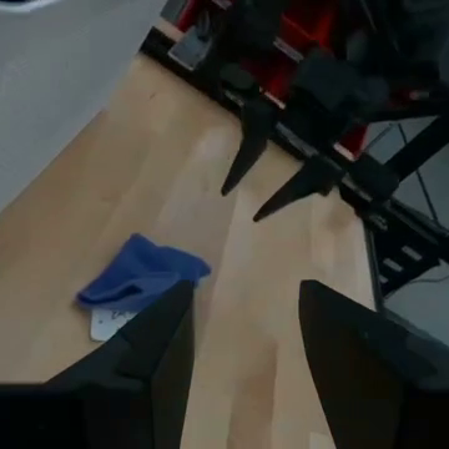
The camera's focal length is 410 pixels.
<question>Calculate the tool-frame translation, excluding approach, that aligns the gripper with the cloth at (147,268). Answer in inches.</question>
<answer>Left 2.8 in, down 4.2 in.</answer>
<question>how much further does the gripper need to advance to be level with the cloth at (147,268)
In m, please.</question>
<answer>About 0.239 m.</answer>
